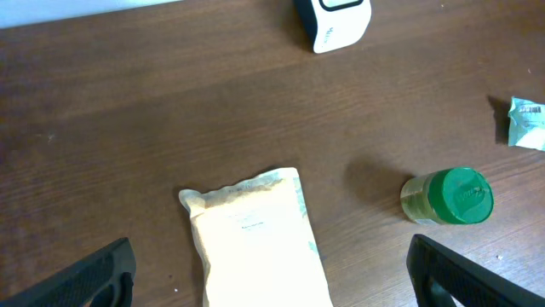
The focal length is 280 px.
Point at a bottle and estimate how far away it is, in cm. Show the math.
Pixel: (447, 196)
Endpoints: (446, 170), (447, 224)
Span in the image = sqrt((447 - 446)^2 + (224 - 170)^2) = 54 px
True span: about 6.2 cm
Distance = focal length * true span / span in the image = 280 * 6.2 / 54 = 32.1 cm
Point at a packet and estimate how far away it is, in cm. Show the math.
Pixel: (250, 224)
Endpoints: (203, 260), (312, 235)
Span in the image = sqrt((312 - 203)^2 + (260 - 235)^2) = 112 px
True span: about 13.3 cm
Distance = focal length * true span / span in the image = 280 * 13.3 / 112 = 33.2 cm
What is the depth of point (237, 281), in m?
0.310
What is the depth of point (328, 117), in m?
0.405
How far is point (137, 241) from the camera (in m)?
0.322
